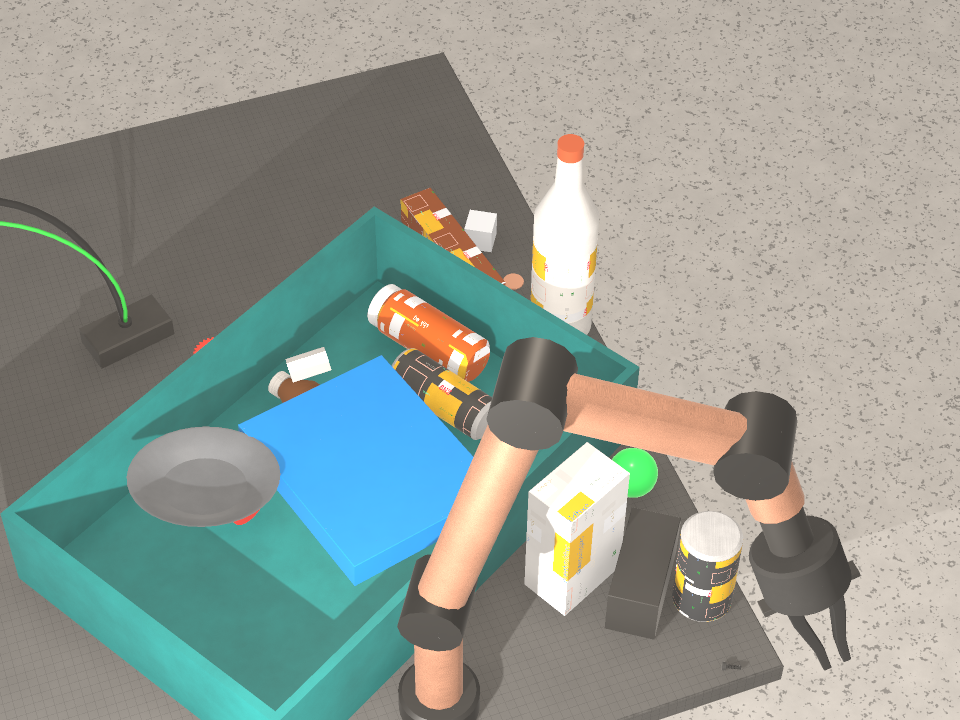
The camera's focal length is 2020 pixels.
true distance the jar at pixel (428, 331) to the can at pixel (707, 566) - 0.5 m
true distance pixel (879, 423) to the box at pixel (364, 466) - 1.6 m
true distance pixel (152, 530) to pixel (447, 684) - 0.4 m
